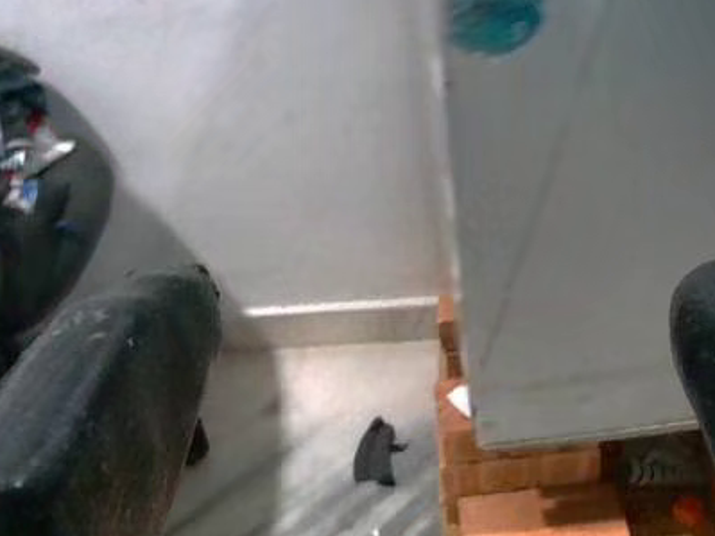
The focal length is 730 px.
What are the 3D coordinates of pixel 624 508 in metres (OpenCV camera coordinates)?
(0.343, 0.309, 0.901)

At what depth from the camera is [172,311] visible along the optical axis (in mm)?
86

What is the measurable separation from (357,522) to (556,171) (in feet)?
1.99

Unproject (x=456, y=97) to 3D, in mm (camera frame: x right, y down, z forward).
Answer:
(76, -130, 548)

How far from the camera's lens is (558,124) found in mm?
559

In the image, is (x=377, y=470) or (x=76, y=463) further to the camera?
(x=377, y=470)

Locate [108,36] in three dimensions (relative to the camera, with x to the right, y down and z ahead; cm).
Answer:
(-35.0, -32.5, 102.7)

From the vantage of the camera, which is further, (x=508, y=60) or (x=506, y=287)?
(x=506, y=287)

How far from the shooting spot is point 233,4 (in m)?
1.00

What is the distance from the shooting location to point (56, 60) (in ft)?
3.44

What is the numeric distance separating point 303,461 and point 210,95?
1.842 feet

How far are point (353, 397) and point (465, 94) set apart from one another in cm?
73.0

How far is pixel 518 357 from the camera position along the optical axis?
0.71 meters

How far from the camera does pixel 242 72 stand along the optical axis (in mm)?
1050

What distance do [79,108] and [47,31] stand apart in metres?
0.12

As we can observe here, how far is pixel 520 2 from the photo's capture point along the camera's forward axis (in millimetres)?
504

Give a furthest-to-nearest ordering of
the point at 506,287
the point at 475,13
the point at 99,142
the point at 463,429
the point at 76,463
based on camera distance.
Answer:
the point at 99,142 > the point at 463,429 > the point at 506,287 > the point at 475,13 > the point at 76,463

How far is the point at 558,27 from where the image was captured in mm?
515

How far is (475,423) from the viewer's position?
30.09 inches

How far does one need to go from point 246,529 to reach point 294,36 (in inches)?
27.23

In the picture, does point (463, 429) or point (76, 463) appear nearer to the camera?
point (76, 463)

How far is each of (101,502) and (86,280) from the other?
4.217 ft

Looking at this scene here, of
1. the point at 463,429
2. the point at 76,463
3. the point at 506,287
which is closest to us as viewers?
the point at 76,463
